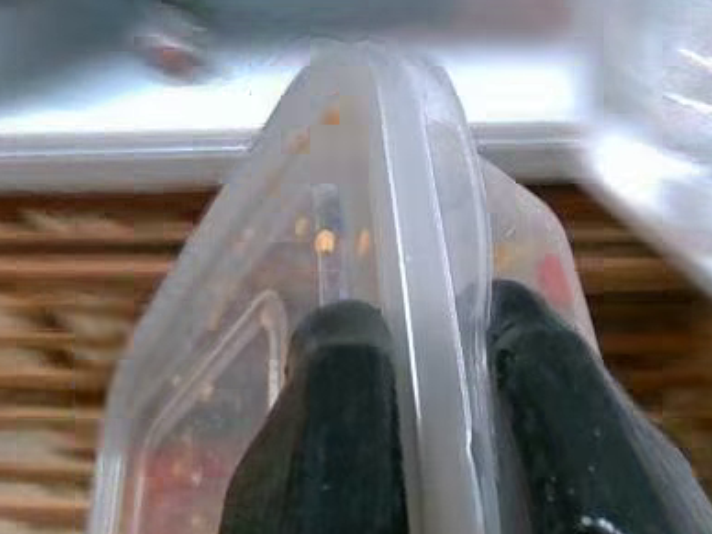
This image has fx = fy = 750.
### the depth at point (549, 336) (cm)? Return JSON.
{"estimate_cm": 7.6}

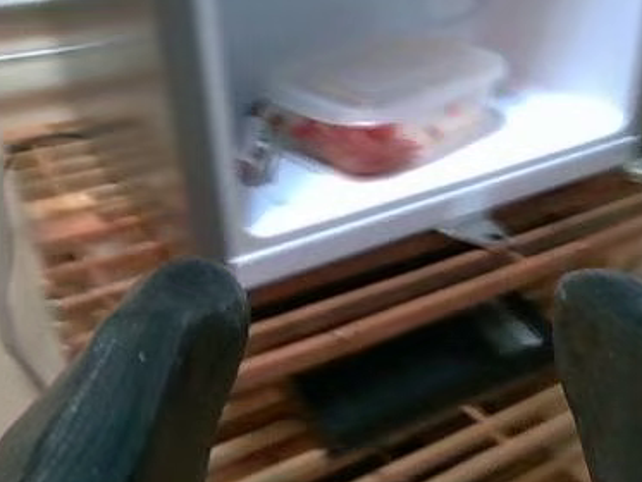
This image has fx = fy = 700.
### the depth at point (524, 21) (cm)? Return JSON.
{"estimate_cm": 65.0}

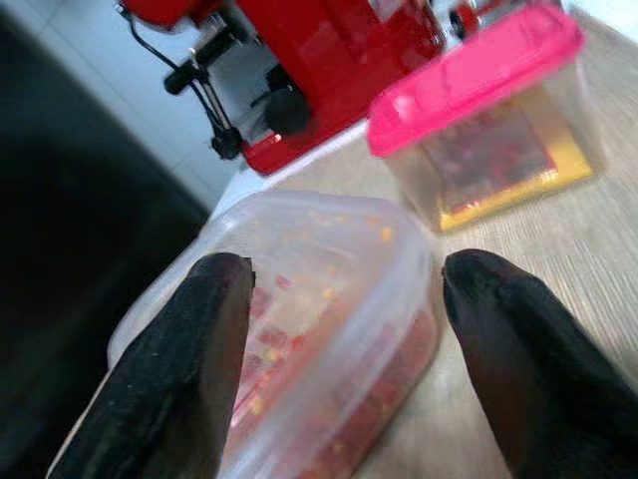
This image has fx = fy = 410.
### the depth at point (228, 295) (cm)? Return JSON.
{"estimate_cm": 7.6}

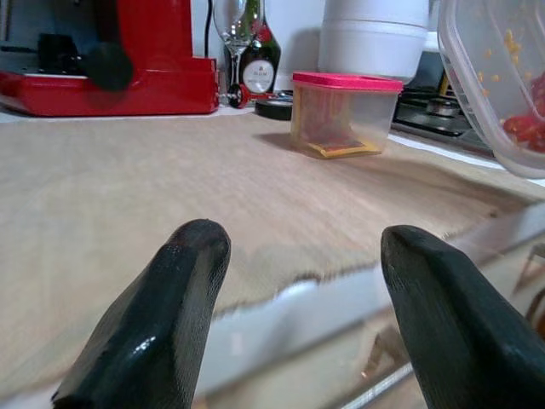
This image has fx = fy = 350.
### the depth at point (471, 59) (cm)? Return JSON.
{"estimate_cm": 23.3}

